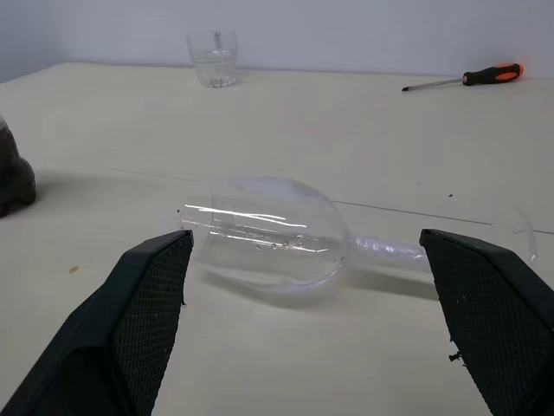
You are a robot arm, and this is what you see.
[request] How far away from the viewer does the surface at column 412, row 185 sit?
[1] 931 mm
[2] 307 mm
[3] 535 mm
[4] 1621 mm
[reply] 2
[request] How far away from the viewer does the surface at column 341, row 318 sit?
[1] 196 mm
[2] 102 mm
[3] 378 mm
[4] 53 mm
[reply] 1
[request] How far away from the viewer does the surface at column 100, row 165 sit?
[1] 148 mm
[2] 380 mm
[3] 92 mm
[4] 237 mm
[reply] 2
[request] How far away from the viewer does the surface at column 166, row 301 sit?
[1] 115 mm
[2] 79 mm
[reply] 2
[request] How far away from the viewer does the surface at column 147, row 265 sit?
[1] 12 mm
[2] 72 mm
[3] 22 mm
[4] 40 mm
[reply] 2
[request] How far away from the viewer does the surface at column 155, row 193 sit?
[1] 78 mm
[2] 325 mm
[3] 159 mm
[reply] 2
